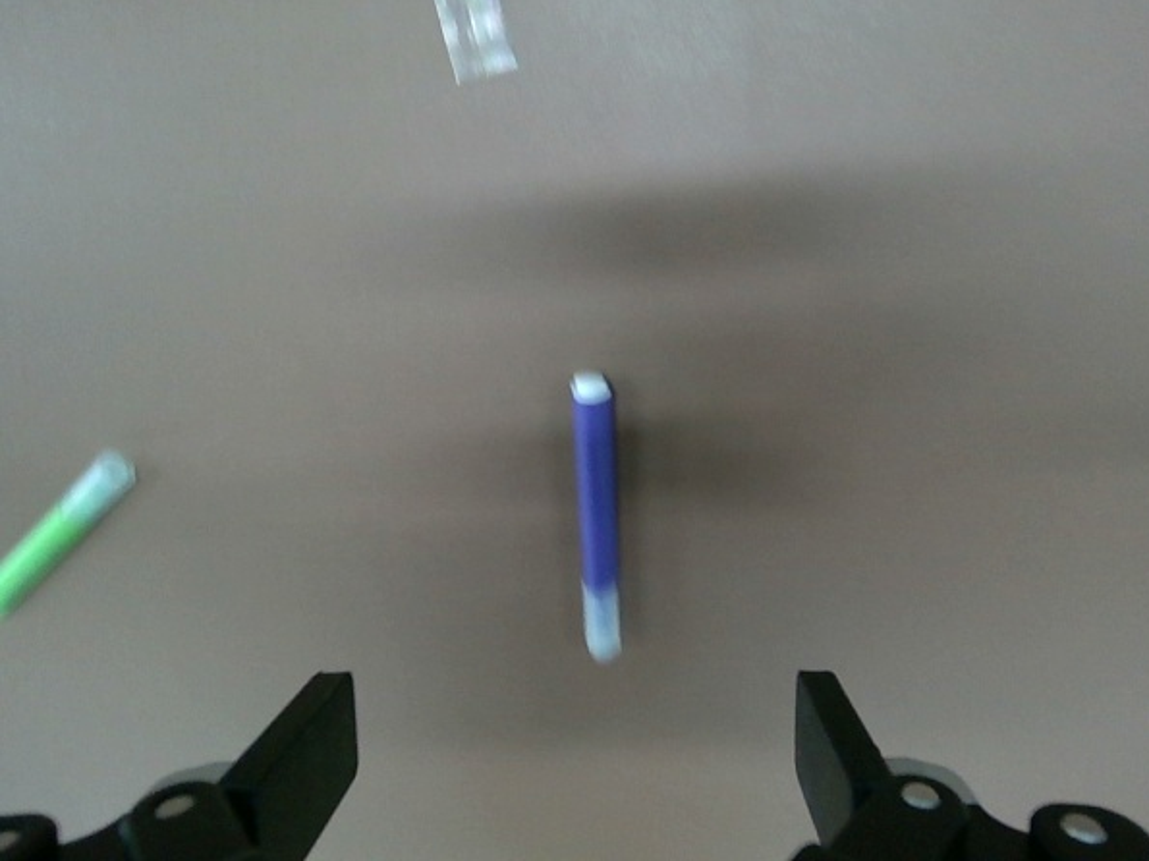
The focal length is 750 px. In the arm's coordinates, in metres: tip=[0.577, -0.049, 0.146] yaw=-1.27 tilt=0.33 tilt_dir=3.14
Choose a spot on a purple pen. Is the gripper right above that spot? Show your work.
Purple pen: at (589, 388)
Spot straight below the gripper: (636, 409)
Error right in the image ≈ -0.017 m
Error up in the image ≈ 0.012 m
Image right, in the arm's axes = (cos(yaw), sin(yaw)) = (cos(-1.27), sin(-1.27)) = (0.296, -0.955)
Image up, in the arm's axes = (-sin(yaw), cos(yaw)) = (0.955, 0.296)
Move = error right · image right + error up · image up = -0.017 · (0.296, -0.955) + 0.012 · (0.955, 0.296) = (0.006, 0.020) m
Goal = tip + move = (0.577, -0.049) + (0.006, 0.020) = (0.583, -0.029) m
Distance to move = √(0.006² + 0.020²) = 0.021 m
Lined up (within 0.02 m)? 0.021 ≥ 0.02, so no
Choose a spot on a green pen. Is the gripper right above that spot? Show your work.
Green pen: at (105, 483)
Spot straight below the gripper: (636, 409)
Error right in the image ≈ -0.243 m
Error up in the image ≈ -0.041 m
Image right, in the arm's axes = (cos(yaw), sin(yaw)) = (cos(-1.27), sin(-1.27)) = (0.296, -0.955)
Image up, in the arm's axes = (-sin(yaw), cos(yaw)) = (0.955, 0.296)
Move = error right · image right + error up · image up = -0.243 · (0.296, -0.955) + (-0.041) · (0.955, 0.296) = (-0.111, 0.220) m
Goal = tip + move = (0.577, -0.049) + (-0.111, 0.220) = (0.466, 0.171) m
Distance to move = √((-0.111)² + 0.220²) = 0.246 m
Lined up (within 0.02 m)? 0.246 ≥ 0.02, so no
